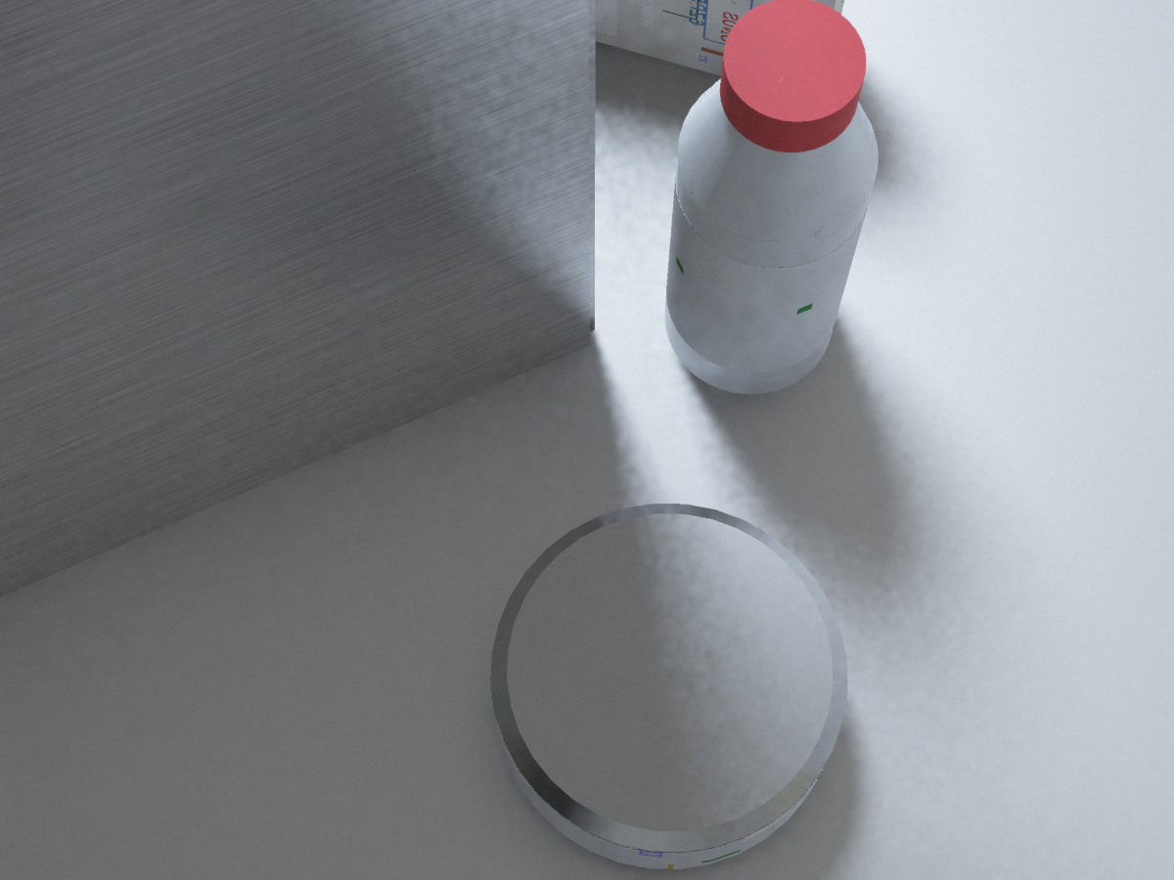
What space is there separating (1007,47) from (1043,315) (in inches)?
3.33

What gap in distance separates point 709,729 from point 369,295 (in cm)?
12.8

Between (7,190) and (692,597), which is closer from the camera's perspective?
(7,190)

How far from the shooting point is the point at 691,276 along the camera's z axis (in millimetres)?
475

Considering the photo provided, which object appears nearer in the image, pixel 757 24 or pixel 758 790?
pixel 757 24

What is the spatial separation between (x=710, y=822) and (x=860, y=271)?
167mm

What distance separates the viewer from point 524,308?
488 millimetres

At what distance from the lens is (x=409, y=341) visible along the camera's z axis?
0.475 meters

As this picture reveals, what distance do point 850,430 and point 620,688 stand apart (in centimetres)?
10.6

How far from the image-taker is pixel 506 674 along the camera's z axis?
1.508ft

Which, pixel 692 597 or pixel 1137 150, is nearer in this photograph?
pixel 692 597

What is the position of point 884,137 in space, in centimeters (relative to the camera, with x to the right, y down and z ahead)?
(8.4, -8.5, 55.0)

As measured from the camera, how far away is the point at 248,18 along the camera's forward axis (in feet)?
1.086

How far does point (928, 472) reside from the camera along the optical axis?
1.687 ft

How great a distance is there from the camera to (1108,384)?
0.523 m

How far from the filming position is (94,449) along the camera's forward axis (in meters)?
0.451

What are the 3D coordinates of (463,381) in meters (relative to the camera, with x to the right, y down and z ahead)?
(-0.032, -0.015, 0.512)
